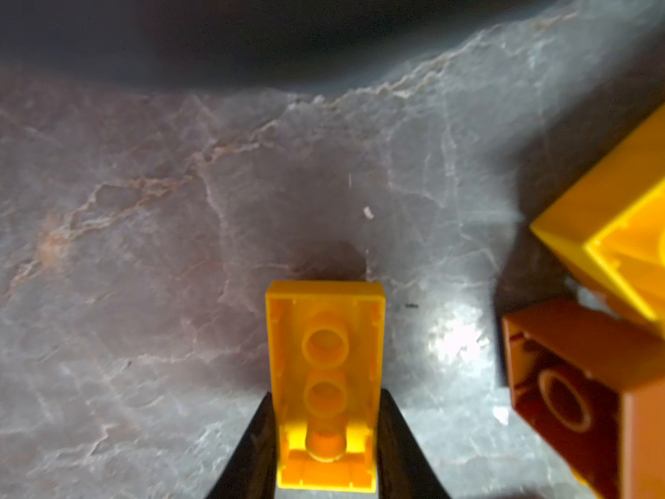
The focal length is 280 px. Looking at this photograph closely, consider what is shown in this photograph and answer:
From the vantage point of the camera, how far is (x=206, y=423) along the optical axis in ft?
0.36

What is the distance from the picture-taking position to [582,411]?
68mm

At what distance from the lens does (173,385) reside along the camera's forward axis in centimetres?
10.5

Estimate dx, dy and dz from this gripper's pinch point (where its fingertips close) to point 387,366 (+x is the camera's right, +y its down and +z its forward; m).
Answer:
(0.022, -0.014, 0.001)

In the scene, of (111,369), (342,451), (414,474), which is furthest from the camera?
(111,369)

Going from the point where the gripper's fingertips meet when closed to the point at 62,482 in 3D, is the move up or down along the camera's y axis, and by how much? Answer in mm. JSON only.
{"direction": "down", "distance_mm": 49}

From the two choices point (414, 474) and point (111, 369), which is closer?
point (414, 474)

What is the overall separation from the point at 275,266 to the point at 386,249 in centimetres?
3.5

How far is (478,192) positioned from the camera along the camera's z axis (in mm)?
79

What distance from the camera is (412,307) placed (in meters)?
0.09

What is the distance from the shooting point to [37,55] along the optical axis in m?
0.08

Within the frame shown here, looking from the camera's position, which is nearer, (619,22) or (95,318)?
(619,22)

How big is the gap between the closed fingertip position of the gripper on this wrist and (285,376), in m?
0.02

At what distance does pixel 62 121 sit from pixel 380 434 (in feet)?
0.42

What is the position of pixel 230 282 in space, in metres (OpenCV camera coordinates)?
(-0.034, 0.010, 0.092)

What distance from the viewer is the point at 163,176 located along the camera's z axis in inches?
3.33

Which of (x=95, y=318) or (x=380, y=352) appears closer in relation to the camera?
(x=380, y=352)

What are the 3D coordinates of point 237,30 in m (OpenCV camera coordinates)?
(-0.025, -0.054, 0.072)

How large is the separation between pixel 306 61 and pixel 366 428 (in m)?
0.10

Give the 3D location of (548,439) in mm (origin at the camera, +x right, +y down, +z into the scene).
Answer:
(57, 47, 76)

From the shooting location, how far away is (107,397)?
0.11 metres

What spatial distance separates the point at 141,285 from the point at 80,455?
0.289ft

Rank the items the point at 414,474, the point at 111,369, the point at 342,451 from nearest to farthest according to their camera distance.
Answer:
the point at 414,474, the point at 342,451, the point at 111,369

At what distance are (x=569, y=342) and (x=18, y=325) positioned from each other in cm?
18.0

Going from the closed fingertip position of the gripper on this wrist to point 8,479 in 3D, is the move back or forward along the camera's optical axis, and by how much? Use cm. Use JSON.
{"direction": "forward", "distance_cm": 3.3}

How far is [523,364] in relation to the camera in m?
0.08

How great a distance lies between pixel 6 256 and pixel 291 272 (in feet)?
0.34
